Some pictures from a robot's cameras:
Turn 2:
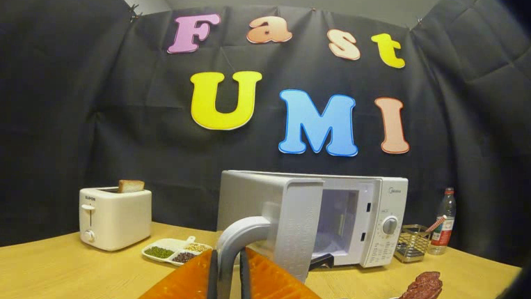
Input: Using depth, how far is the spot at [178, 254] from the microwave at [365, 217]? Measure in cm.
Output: 42.0 cm
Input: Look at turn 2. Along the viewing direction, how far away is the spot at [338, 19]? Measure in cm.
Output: 109.3 cm
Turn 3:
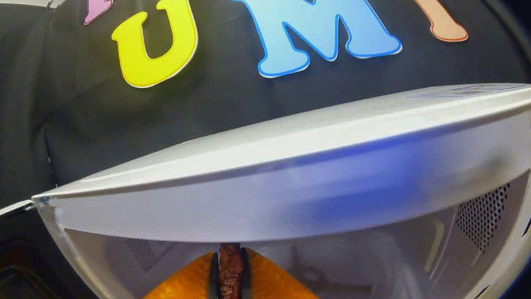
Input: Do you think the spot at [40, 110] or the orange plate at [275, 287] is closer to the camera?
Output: The orange plate at [275, 287]
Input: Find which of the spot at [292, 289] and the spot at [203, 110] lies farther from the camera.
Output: The spot at [203, 110]
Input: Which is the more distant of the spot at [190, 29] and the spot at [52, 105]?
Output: The spot at [52, 105]
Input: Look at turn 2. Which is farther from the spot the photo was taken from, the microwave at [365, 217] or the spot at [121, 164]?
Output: The spot at [121, 164]
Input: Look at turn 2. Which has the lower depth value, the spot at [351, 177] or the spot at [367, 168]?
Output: The spot at [351, 177]
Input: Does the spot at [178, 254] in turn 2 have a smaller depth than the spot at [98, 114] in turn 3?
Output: Yes
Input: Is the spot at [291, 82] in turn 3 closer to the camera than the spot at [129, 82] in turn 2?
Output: Yes
